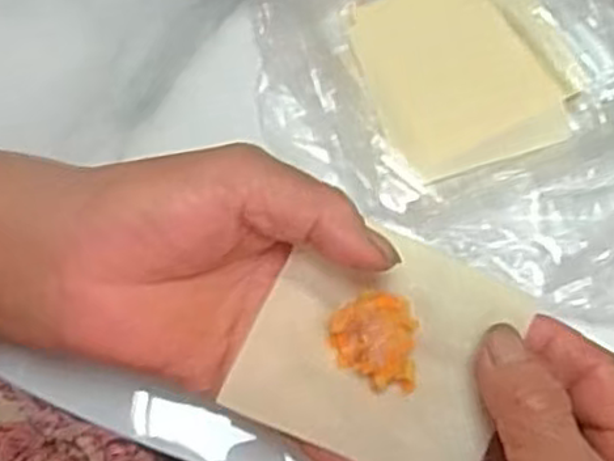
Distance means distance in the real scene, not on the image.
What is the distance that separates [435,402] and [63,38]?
0.239 meters

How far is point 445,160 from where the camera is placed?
38.5 centimetres

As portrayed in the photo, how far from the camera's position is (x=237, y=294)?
0.292 metres

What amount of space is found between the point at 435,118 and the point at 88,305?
0.192 meters

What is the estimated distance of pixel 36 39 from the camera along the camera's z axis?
1.297ft

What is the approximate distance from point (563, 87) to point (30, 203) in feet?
0.810

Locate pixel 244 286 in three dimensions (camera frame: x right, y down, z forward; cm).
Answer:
(-2.1, 1.8, 29.3)

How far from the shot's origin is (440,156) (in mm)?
386

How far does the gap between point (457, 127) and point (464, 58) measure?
3.5cm

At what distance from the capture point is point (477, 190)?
1.266 ft

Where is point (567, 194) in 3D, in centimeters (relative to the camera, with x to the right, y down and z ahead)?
(11.6, -1.6, 37.8)

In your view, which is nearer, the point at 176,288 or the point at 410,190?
the point at 176,288

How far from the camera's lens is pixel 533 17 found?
39.8 cm

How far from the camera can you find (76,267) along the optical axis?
0.267 metres

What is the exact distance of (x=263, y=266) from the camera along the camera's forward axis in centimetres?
29.5

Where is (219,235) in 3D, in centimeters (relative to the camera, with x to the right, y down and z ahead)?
(-2.7, 0.1, 26.6)

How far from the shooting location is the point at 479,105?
0.391 meters

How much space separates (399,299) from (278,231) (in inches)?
2.10

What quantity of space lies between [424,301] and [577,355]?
53 mm
